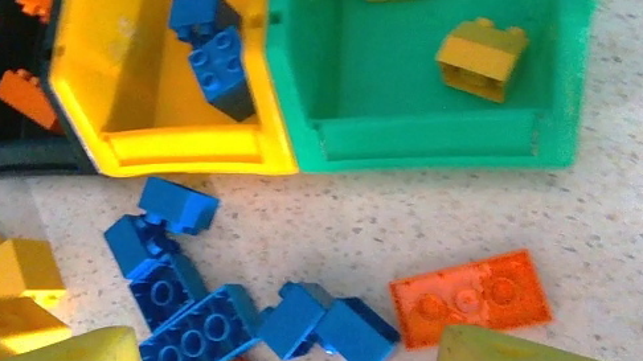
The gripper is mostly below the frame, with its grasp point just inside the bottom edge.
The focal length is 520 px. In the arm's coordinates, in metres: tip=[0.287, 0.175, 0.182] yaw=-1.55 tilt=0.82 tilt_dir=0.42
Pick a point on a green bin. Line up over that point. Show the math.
Green bin: at (437, 144)
Spot straight below the gripper: (424, 327)
Offset right in the image ≈ 0.016 m
Offset up in the image ≈ 0.077 m
Image right, in the arm's axes = (cos(yaw), sin(yaw)) = (cos(-1.55), sin(-1.55)) = (0.021, -1.000)
Image up, in the arm's axes = (-sin(yaw), cos(yaw)) = (1.000, 0.021)
Move = offset right · image right + offset up · image up = 0.016 · (0.021, -1.000) + 0.077 · (1.000, 0.021) = (0.077, -0.014) m
New position = tip + move = (0.287, 0.175) + (0.077, -0.014) = (0.364, 0.161) m
Distance to move = √(0.077² + (-0.014)²) = 0.078 m
Lined up before moving (within 0.02 m)? 0.078 ≥ 0.02, so no
